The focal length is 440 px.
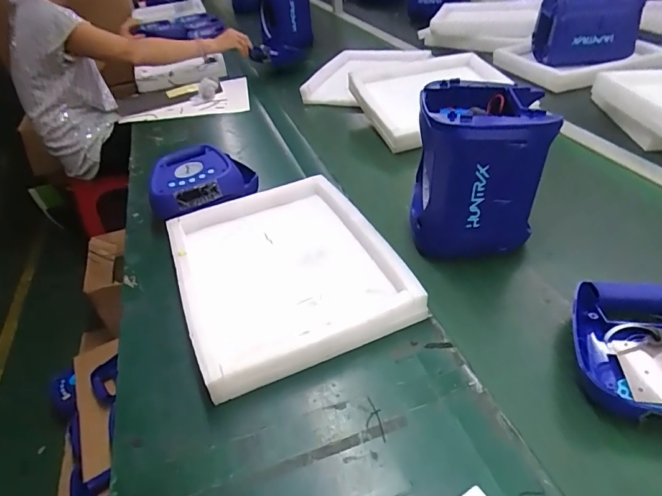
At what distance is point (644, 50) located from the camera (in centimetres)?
119.9

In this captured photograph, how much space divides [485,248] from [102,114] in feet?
4.55

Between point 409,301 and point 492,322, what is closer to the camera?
point 409,301

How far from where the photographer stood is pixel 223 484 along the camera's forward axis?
429mm

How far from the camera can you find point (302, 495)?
0.41 meters

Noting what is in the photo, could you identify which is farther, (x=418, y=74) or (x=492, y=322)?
(x=418, y=74)

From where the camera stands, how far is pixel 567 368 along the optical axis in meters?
0.52

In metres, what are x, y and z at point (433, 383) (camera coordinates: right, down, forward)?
(0.117, 0.153, 0.494)

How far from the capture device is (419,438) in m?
0.45

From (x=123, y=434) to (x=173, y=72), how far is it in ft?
3.95

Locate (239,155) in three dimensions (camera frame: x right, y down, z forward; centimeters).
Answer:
(-21.1, -21.3, 100.4)

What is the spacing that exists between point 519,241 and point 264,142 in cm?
62.2

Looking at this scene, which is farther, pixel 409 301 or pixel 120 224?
pixel 120 224

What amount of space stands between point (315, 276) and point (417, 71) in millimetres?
840

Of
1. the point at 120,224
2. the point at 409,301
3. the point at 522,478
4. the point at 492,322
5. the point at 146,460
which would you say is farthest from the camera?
the point at 120,224

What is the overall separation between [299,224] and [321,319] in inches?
8.68

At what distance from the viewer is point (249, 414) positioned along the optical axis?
0.49 metres

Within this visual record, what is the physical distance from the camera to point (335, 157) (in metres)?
1.16

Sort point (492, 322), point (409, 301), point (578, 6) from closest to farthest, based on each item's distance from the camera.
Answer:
point (409, 301), point (492, 322), point (578, 6)

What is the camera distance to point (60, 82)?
136.5cm

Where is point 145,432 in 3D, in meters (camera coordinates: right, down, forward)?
(-0.203, 0.203, 0.479)

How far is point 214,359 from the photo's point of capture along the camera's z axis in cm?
49.5

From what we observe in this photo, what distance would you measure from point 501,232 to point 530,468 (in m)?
0.32
